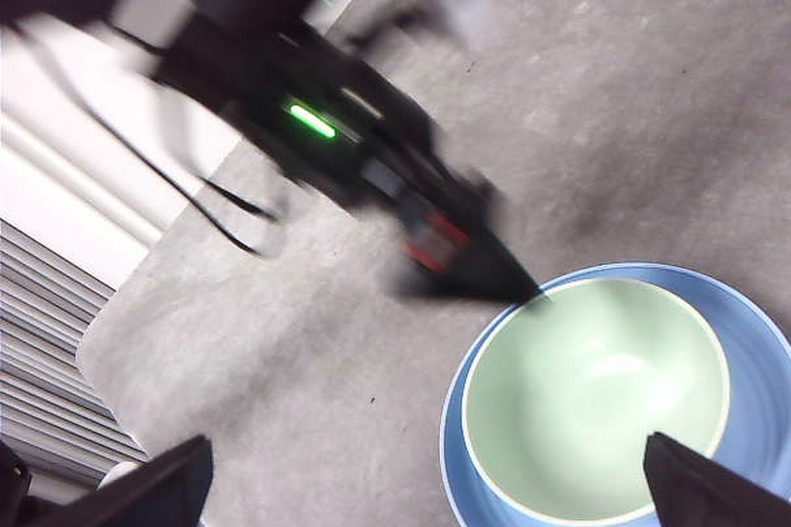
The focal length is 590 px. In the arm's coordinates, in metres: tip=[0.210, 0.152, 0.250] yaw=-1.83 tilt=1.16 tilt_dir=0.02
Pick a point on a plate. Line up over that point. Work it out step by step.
Plate: at (773, 431)
Going straight down, the gripper lands: below the image
Gap right in the image ~ 0.068 m
Gap up in the image ~ 0.090 m
Image right, in the arm's axes = (cos(yaw), sin(yaw)) = (cos(-1.83), sin(-1.83)) = (-0.256, -0.967)
Image up, in the arm's axes = (-sin(yaw), cos(yaw)) = (0.967, -0.256)
Move = gap right * image right + gap up * image up = 0.068 * (-0.256, -0.967) + 0.090 * (0.967, -0.256) = (0.070, -0.089) m
Goal = tip + move = (0.210, 0.152) + (0.070, -0.089) = (0.280, 0.063) m
Length of the move = sqrt(0.070**2 + (-0.089)**2) = 0.113 m
Lined up to begin with (within 0.02 m)? 0.113 >= 0.02, so no
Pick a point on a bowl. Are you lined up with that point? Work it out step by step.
Bowl: at (595, 399)
Going straight down, the gripper lands: below the image
Gap right in the image ~ -0.013 m
Gap up in the image ~ 0.130 m
Image right, in the arm's axes = (cos(yaw), sin(yaw)) = (cos(-1.83), sin(-1.83)) = (-0.256, -0.967)
Image up, in the arm's axes = (-sin(yaw), cos(yaw)) = (0.967, -0.256)
Move = gap right * image right + gap up * image up = -0.013 * (-0.256, -0.967) + 0.130 * (0.967, -0.256) = (0.129, -0.021) m
Goal = tip + move = (0.210, 0.152) + (0.129, -0.021) = (0.339, 0.131) m
Length of the move = sqrt(0.129**2 + (-0.021)**2) = 0.131 m
Lined up (within 0.02 m)? 0.131 >= 0.02, so no
